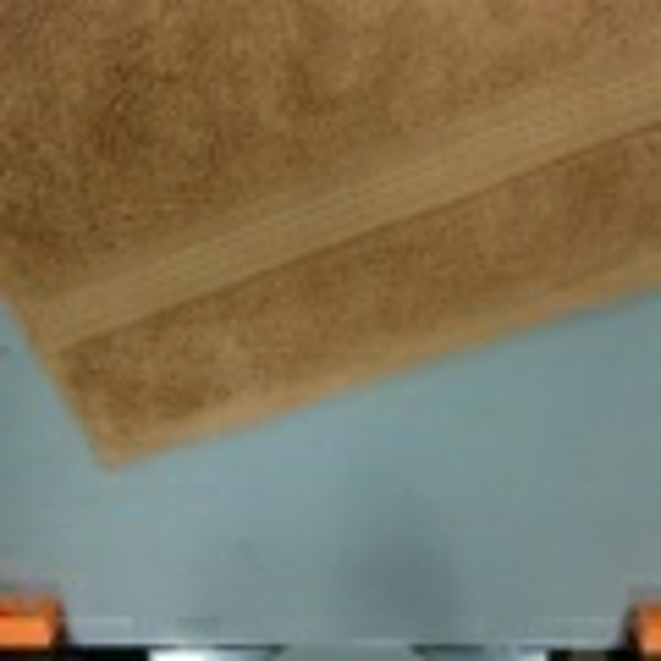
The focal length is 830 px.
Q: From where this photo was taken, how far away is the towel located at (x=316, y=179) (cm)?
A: I'd estimate 30.0 centimeters.
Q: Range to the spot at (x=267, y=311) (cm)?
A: Roughly 32.0 centimeters from the viewpoint.
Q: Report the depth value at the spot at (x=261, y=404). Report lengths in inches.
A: I'd estimate 13.2 inches.
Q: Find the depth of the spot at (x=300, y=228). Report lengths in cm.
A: Maybe 30.7 centimeters.
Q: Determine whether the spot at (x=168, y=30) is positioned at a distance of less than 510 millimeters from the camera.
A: Yes
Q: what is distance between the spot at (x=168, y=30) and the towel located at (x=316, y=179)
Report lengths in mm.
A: It's about 69 millimeters.
